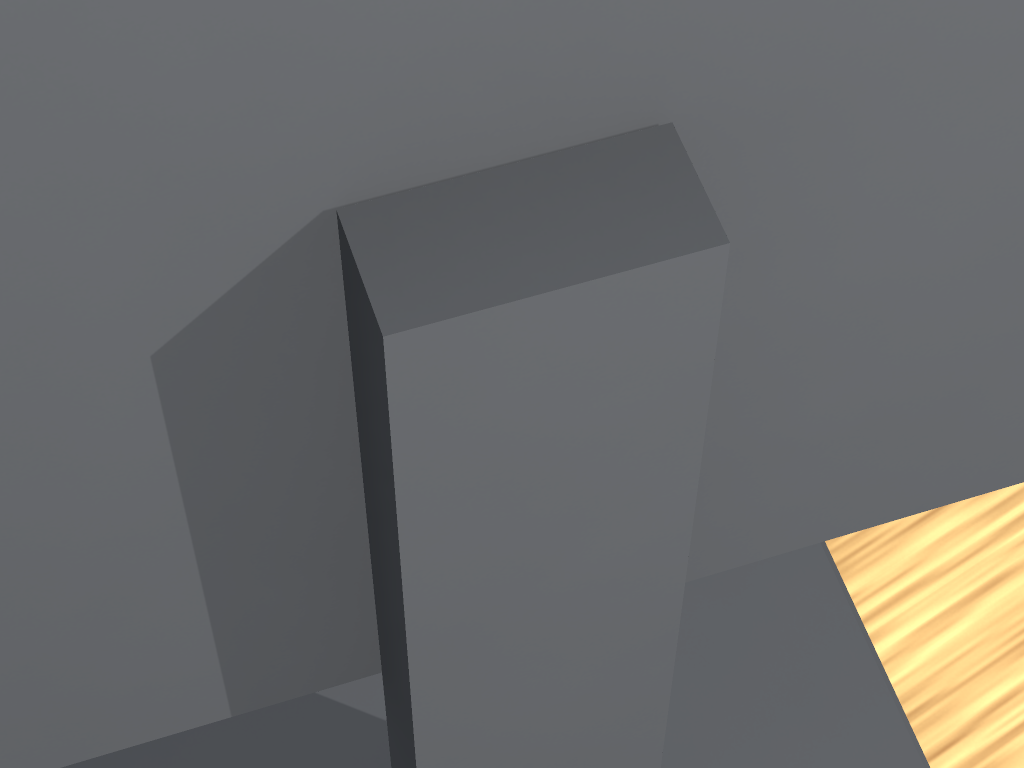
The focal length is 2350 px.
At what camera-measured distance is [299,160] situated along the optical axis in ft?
1.15

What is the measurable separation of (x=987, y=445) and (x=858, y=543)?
151mm

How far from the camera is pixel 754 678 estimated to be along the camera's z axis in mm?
615

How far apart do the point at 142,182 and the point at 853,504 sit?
21.2 cm

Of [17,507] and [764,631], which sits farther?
[764,631]

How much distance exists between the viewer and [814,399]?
460 millimetres

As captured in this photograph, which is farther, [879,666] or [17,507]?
[879,666]

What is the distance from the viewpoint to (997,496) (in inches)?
25.87

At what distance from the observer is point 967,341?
46.1cm

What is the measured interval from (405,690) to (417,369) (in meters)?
0.12

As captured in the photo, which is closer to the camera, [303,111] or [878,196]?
[303,111]

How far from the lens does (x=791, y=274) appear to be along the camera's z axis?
1.377ft

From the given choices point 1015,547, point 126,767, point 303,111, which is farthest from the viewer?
point 1015,547

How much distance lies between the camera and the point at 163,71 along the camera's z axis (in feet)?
1.06

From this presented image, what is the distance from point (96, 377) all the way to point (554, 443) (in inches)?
2.97

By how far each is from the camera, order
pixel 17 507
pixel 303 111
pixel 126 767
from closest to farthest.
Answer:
pixel 303 111 < pixel 17 507 < pixel 126 767

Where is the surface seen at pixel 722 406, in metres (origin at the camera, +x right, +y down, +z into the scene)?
(0.040, 0.004, 0.450)

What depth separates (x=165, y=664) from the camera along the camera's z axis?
46.2 centimetres

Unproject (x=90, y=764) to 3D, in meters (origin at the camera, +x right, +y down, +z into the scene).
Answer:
(-0.108, 0.097, 0.601)

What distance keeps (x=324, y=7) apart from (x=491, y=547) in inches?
4.70

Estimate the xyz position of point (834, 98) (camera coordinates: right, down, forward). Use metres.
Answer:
(0.052, -0.046, 0.381)

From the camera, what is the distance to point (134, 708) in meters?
0.47

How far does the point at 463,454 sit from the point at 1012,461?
0.17 m
